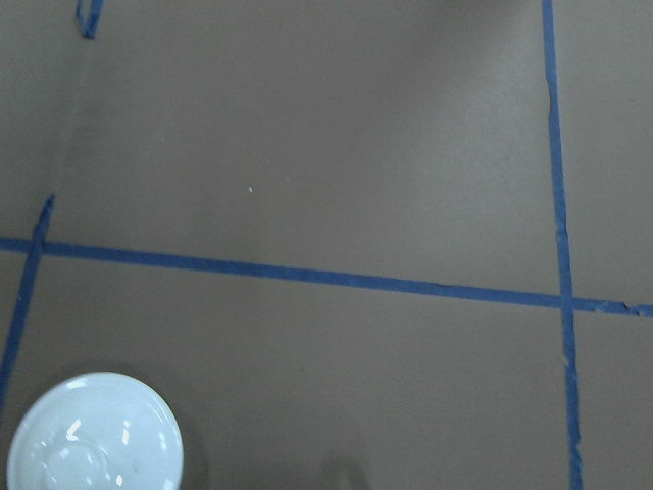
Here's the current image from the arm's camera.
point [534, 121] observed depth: 15.3 in.
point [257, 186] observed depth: 14.0 in.
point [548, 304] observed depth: 13.9 in.
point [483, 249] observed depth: 14.1 in.
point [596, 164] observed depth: 15.1 in.
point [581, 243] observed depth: 14.4 in.
